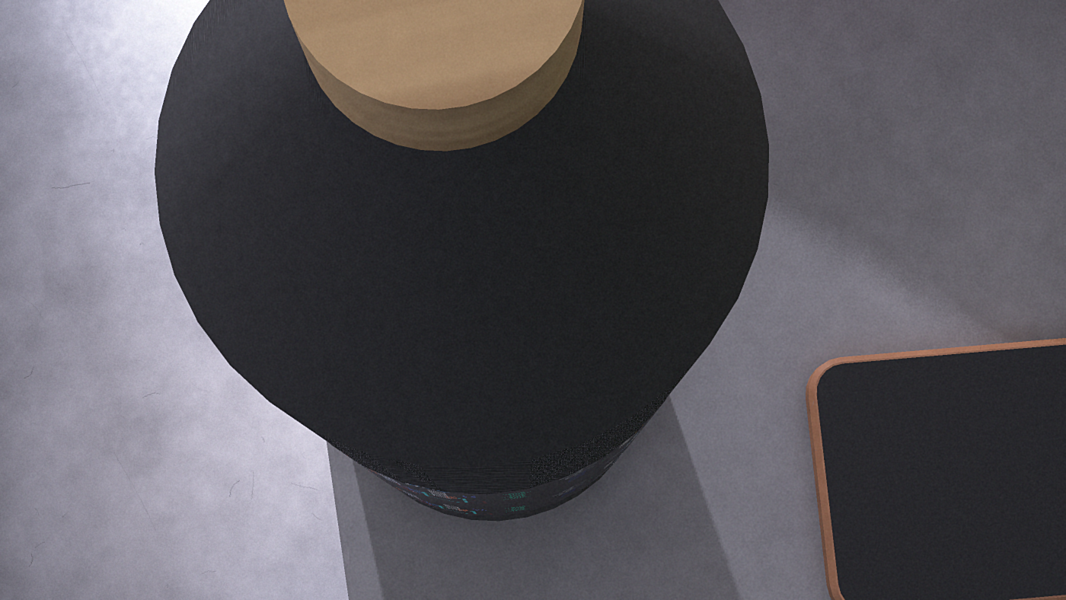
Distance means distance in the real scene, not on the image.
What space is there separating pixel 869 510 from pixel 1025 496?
0.043 metres

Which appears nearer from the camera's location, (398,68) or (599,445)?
(398,68)

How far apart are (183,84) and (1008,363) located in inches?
11.61

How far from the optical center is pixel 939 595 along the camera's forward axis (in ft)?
1.482

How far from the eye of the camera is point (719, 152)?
22.3 cm

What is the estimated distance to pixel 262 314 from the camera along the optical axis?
0.221 m

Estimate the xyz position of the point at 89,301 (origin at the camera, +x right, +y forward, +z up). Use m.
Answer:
(-0.325, 1.231, -0.001)

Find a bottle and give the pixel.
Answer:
(464, 224)

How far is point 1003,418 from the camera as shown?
18.09 inches

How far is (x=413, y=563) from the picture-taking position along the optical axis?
0.461 meters

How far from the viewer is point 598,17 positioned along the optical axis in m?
0.193

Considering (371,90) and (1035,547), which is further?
(1035,547)

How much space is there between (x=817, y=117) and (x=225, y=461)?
0.809 meters

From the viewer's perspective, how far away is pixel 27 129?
125.2 centimetres

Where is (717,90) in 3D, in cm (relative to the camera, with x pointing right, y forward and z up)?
(2.5, 22.5, 2.8)

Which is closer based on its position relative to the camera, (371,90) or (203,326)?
(371,90)

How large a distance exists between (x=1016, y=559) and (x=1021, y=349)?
5.7cm

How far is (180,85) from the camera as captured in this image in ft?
0.769
